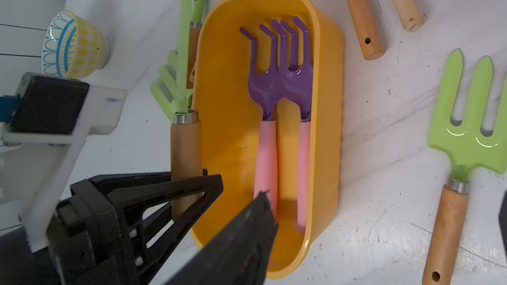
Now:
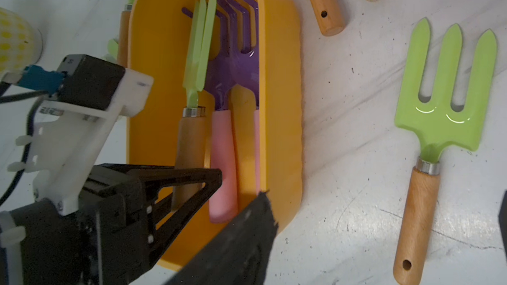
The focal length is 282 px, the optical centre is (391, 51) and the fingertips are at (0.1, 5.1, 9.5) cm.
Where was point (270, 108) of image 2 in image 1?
[318, 122]
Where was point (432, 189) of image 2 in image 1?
[461, 207]
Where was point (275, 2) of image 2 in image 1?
[326, 29]
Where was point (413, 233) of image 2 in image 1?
[443, 246]
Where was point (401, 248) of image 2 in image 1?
[431, 260]
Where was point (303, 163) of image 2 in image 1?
[339, 174]
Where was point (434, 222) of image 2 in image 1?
[461, 238]
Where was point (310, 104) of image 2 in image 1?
[349, 120]
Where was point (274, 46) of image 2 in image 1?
[324, 67]
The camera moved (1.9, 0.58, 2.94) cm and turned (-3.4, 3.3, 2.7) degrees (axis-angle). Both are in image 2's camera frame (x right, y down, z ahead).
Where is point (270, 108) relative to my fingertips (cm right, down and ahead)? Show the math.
Match in image 1: (318, 122)
Lens distortion: small
Without the rotation = (318, 122) rotated by (3.4, -3.3, -2.7) degrees = (305, 109)
Disparity in x = 305 − 270 = 35 px
Pixels from centre = 305 − 391 = -86 px
Depth = (focal length × move right − pixels from centre × move ahead) / disparity = (282 × 1.9 − (-86) × 2.94) / 35 = (535.8 − (-252.84)) / 35 = 788.64 / 35 = 22.5 cm
Right of the camera ≈ -9.6 cm
Down from the camera ≈ 4.2 cm
From the fingertips = (right, down, depth) − fingertips = (-9.6, 4.2, 22.5) − (0.1, 5.1, 9.5) = (-9.7, -0.9, 13.0) cm
Between the fingers? no
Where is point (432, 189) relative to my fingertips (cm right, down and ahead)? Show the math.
Match in image 1: (461, 207)
Lens distortion: small
Without the rotation = (461, 207) rotated by (3.4, -3.3, -2.7) degrees = (449, 181)
Disparity in x = 449 − 432 = 17 px
Pixels from centre = 449 − 391 = 58 px
Depth = (focal length × move right − pixels from centre × move ahead) / disparity = (282 × 1.9 − 58 × 2.94) / 17 = (535.8 − 170.52) / 17 = 365.28 / 17 = 21.5 cm
Right of the camera ≈ 3.2 cm
Down from the camera ≈ 9.9 cm
From the fingertips = (right, down, depth) − fingertips = (3.2, 9.9, 21.5) − (0.1, 5.1, 9.5) = (3.1, 4.8, 12.0) cm
Between the fingers? no
